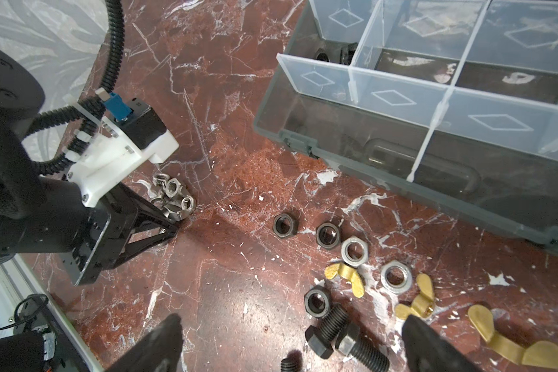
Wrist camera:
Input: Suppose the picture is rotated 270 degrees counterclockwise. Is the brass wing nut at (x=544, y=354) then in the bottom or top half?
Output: Bottom
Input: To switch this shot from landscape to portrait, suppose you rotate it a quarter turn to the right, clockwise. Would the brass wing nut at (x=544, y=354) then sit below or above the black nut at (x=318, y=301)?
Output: Below
